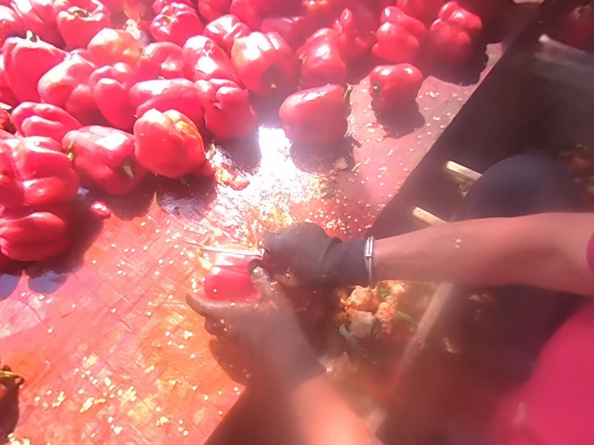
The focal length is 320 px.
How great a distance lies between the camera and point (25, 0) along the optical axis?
654 mm

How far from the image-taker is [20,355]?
0.444 meters

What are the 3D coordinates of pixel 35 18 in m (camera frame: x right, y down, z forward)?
(-0.528, -0.413, 0.657)

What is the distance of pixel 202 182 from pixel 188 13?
326 millimetres

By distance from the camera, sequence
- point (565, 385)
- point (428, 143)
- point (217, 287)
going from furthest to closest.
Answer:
point (428, 143) > point (217, 287) > point (565, 385)

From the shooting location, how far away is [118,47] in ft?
1.839

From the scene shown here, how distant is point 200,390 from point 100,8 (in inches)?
28.88

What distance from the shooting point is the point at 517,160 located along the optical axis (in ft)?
1.374

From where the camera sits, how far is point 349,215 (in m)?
0.492

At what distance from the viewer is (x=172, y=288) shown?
46.6cm

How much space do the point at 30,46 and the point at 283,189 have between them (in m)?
0.481

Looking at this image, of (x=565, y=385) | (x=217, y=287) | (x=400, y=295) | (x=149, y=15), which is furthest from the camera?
(x=149, y=15)

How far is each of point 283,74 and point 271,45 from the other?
1.86 inches

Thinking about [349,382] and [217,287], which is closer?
[217,287]

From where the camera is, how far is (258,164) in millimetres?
541

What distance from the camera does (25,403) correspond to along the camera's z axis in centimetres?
42.0

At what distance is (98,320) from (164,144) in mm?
266

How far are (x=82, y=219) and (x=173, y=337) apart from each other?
253 millimetres

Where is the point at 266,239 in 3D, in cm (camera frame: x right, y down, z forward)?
(-3.5, 1.9, 37.6)

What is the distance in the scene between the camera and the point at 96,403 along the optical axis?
0.413 m

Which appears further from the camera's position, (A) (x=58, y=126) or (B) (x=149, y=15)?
(B) (x=149, y=15)

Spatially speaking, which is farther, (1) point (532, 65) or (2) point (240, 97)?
(1) point (532, 65)

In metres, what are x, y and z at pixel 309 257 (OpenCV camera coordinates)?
(0.014, 0.040, 0.362)
